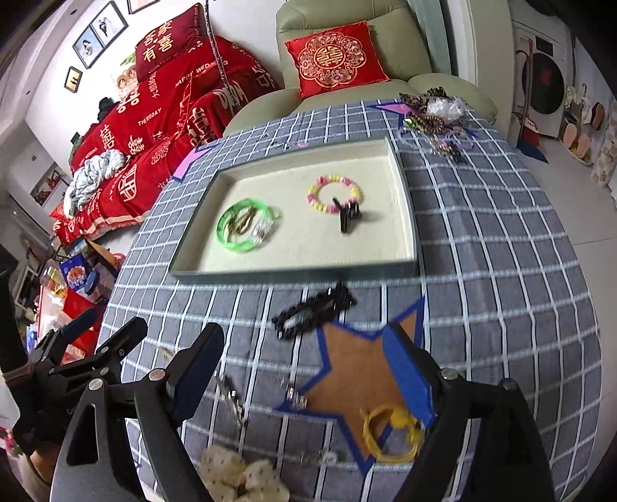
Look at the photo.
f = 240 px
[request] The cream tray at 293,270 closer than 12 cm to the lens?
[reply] no
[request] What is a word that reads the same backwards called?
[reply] It is called a palindrome.
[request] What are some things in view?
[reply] Tray, hair accessories, tablecloth, armchair, red cushion, washing machine
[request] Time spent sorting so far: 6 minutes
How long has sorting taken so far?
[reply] Sorting has taken 6 minutes so far.
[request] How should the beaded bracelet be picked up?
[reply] Gently, without stretching its string
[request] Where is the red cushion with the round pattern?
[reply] It is on the green armchair.
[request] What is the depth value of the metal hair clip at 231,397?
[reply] It's about 20.0 cm away.
